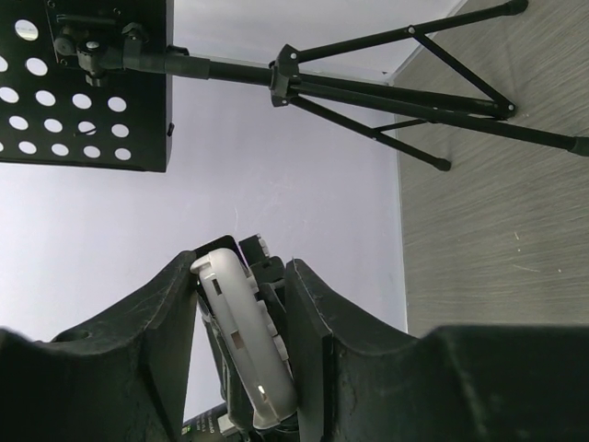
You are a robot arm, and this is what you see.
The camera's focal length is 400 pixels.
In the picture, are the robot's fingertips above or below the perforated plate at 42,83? In the picture, the robot's fingertips are below the perforated plate at 42,83.
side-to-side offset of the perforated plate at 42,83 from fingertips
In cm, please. Estimate: 25 centimeters to the left.
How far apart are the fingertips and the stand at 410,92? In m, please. 0.39 meters from the fingertips.
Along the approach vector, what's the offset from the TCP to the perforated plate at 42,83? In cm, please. I'd say 35 centimeters.
